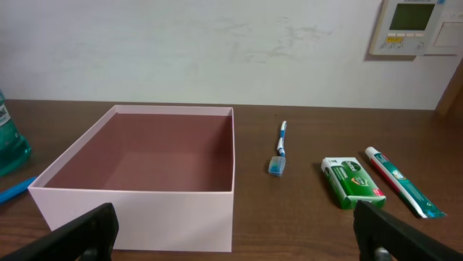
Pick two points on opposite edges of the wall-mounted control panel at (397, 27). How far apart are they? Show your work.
Physical size ≈ 13.4 cm
Endpoints: (376, 27), (435, 27)
Size in pixels = 435 - 376 = 59 px
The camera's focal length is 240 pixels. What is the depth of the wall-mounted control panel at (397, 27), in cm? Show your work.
Depth = focal length × physical size / size in pixels = 240 × 13.4 / 59 = 54.5 cm
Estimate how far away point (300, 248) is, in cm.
26.6
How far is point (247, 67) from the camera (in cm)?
58.4
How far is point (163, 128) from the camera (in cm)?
39.5
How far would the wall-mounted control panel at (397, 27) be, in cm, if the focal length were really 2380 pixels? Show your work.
Depth = focal length × physical size / size in pixels = 2380 × 13.4 / 59 = 540.5 cm
